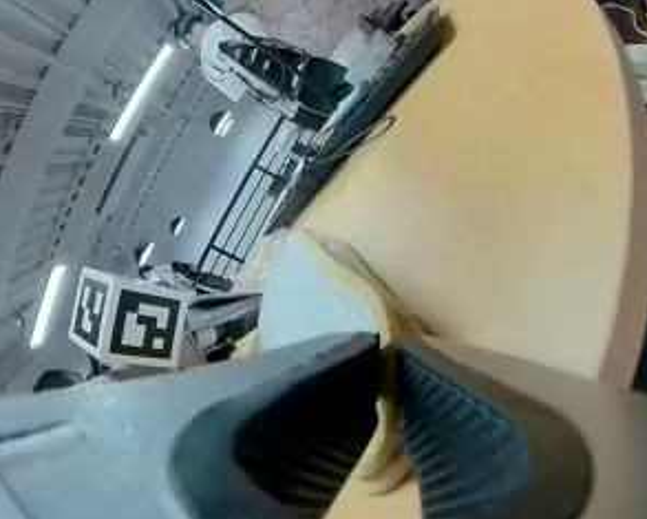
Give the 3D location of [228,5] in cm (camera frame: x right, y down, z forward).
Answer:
(-17.7, -40.3, 44.9)

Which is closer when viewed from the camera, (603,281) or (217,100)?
(603,281)

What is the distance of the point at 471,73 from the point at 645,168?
0.165 meters

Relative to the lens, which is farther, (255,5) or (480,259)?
(255,5)

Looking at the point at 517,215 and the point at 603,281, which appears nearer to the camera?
the point at 603,281

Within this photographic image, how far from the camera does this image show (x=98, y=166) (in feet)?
13.948

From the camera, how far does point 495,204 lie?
0.433 ft

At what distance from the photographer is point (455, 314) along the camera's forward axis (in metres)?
0.132

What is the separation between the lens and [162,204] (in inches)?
188.34

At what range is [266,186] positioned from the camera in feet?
15.688

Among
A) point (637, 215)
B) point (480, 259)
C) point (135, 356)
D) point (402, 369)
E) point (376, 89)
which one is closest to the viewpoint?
point (637, 215)

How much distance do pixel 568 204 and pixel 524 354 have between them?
54mm

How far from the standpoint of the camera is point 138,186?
15.279ft

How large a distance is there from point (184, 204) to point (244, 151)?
116.6 centimetres

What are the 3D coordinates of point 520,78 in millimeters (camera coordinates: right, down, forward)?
(107, -96, 143)

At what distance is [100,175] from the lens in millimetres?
4312

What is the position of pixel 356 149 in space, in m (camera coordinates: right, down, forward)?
(0.039, -0.135, 0.396)

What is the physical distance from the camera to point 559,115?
0.359ft

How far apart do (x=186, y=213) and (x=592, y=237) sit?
5248mm

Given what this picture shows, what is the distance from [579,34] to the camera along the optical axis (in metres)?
0.106

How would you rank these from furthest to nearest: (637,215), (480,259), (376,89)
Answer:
(376,89)
(480,259)
(637,215)

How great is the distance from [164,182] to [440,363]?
5273mm

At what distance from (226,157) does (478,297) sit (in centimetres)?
503.3
